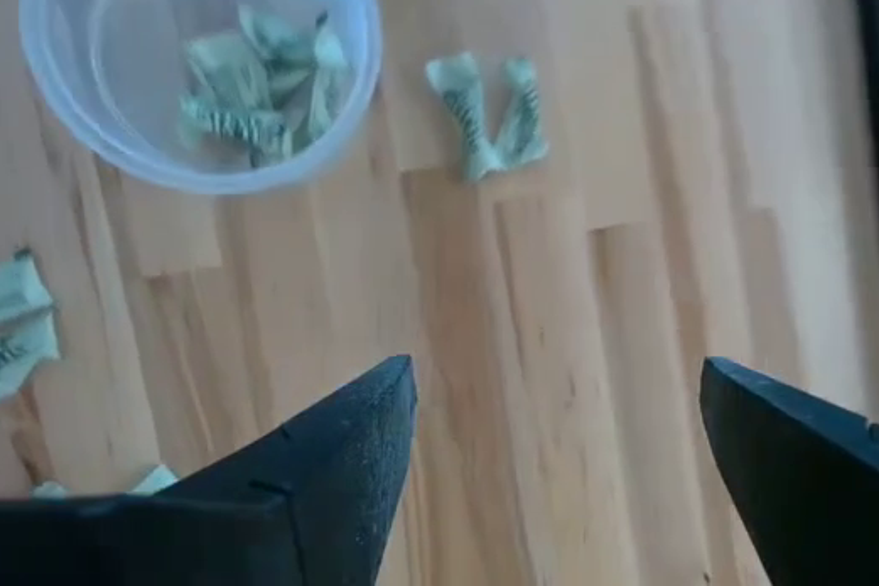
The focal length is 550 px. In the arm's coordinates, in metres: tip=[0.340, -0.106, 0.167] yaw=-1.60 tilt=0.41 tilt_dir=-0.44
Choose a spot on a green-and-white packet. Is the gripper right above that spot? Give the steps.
Green-and-white packet: at (454, 76)
Going straight down, the gripper lands at: (479, 324)
Offset right in the picture ~ -0.015 m
Offset up in the picture ~ 0.122 m
Picture right, in the arm's axes = (cos(yaw), sin(yaw)) = (cos(-1.60), sin(-1.60)) = (-0.029, -1.000)
Picture up, in the arm's axes = (-sin(yaw), cos(yaw)) = (1.000, -0.029)
Move = offset right * picture right + offset up * picture up = -0.015 * (-0.029, -1.000) + 0.122 * (1.000, -0.029) = (0.122, 0.011) m
Target = tip + move = (0.340, -0.106) + (0.122, 0.011) = (0.462, -0.095) m
Distance to move = sqrt(0.122**2 + 0.011**2) = 0.122 m
Lined up (within 0.02 m)? 0.122 >= 0.02, so no
